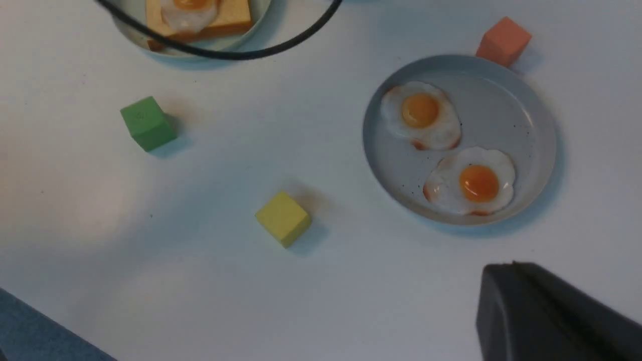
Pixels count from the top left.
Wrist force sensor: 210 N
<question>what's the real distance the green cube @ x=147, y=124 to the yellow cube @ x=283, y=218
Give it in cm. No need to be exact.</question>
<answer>16</answer>
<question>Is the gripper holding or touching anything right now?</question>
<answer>No, the part of the gripper in view isn't holding or touching anything.</answer>
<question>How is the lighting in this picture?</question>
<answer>The table is fairly evenly lit, with soft shadows beside the objects.</answer>
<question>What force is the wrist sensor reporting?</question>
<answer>The wrist force sensor reports 210 N.</answer>
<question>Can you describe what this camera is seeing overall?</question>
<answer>A pale tabletop is seen from above, with a grey plate holding two fried eggs and another plate at the top edge with a fried egg on what looks like a slice of bread. Green, yellow and reddish-orange blocks sit around them. A black cable crosses the top of the view, and a dark part, probably of the gripper, shows at the bottom right.</answer>
